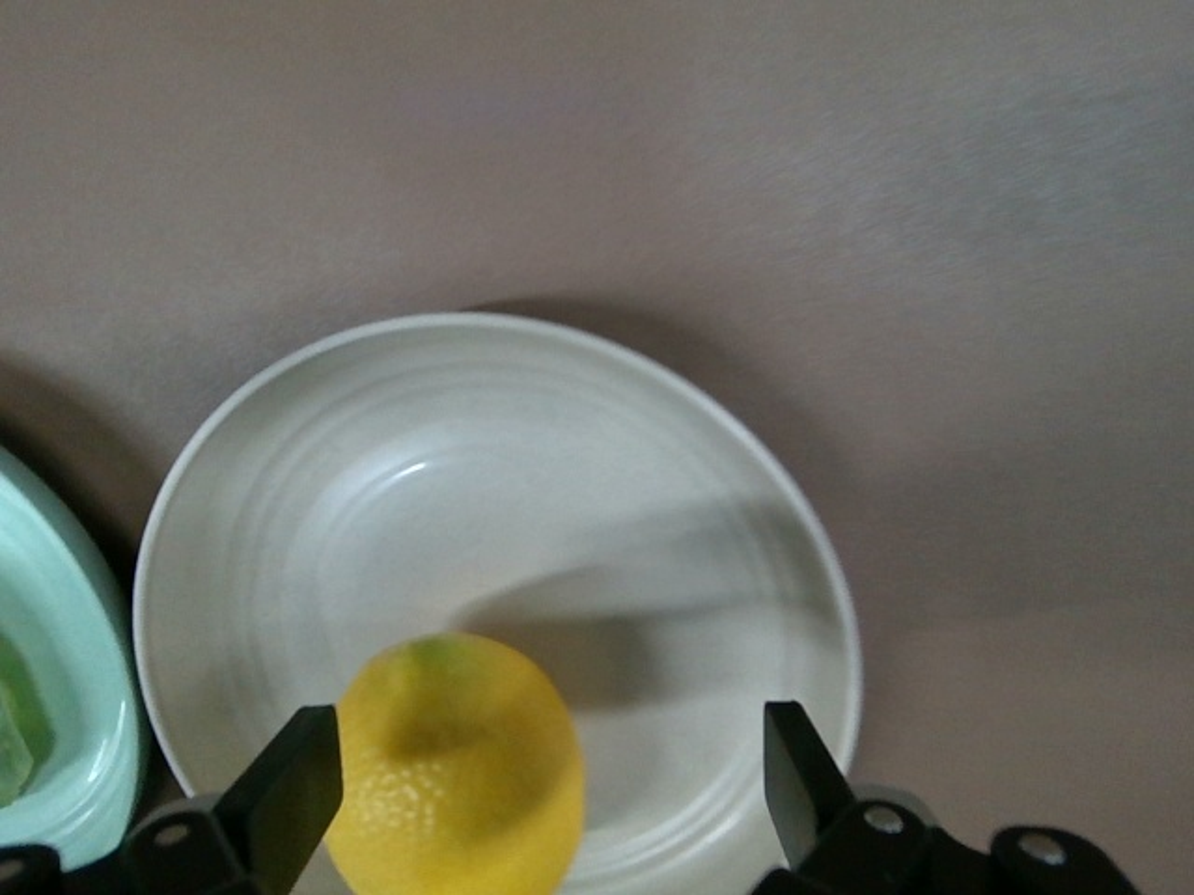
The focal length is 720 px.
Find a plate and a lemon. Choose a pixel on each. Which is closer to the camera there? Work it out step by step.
Plate: at (512, 480), depth ≈ 19.2 cm
Lemon: at (461, 763), depth ≈ 15.7 cm
Depths: 15.7 < 19.2
Closer to the camera: lemon
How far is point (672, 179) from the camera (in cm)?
17.5
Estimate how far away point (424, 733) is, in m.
0.158
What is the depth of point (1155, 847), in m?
0.198
